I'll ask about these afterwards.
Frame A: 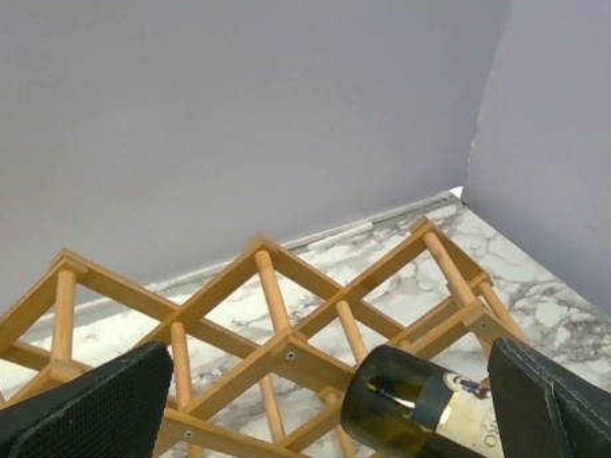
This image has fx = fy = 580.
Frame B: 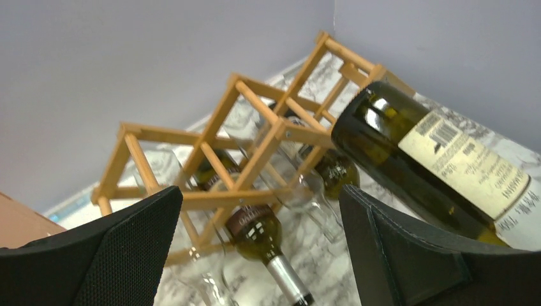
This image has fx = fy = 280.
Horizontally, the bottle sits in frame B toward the right.
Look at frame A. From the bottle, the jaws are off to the left as seen in the photo.
